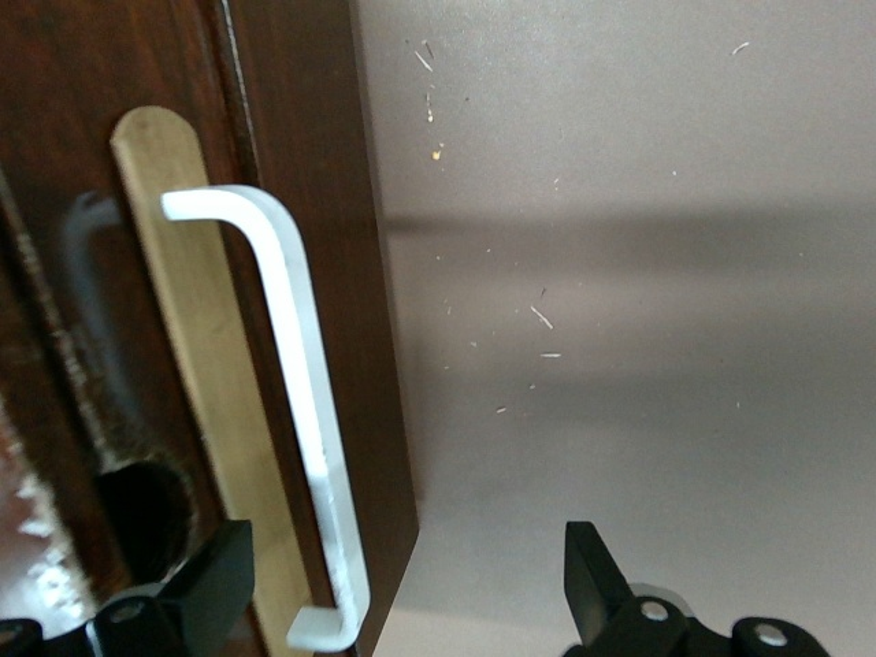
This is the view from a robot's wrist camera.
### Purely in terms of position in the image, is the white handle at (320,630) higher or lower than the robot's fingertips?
In the image, the white handle at (320,630) appears lower than the robot's fingertips.

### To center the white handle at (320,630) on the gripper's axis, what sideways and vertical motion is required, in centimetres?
The gripper should go 3.3 centimetres to the left and 4.5 centimetres down.

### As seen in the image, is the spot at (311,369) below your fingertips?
No.

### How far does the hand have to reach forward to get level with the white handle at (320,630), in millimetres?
About 19 millimetres along the axis.

